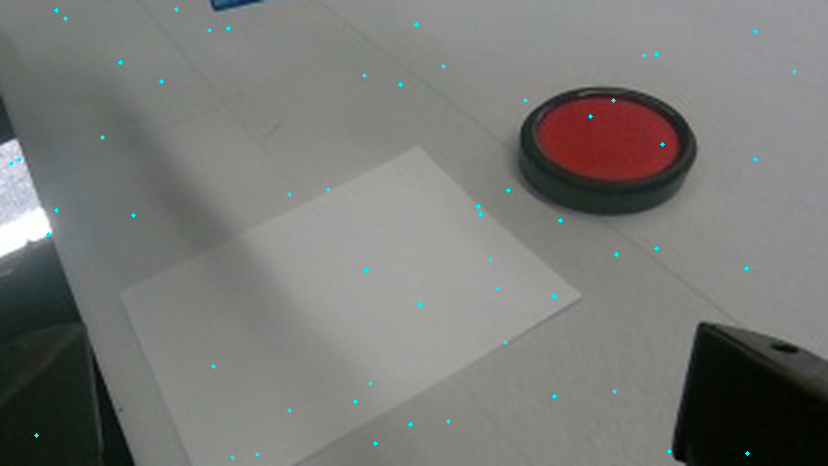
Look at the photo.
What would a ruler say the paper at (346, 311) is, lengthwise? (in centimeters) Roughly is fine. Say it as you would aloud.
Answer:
fifteen centimetres
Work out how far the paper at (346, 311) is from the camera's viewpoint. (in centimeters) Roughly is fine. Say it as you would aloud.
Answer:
twenty-three centimetres
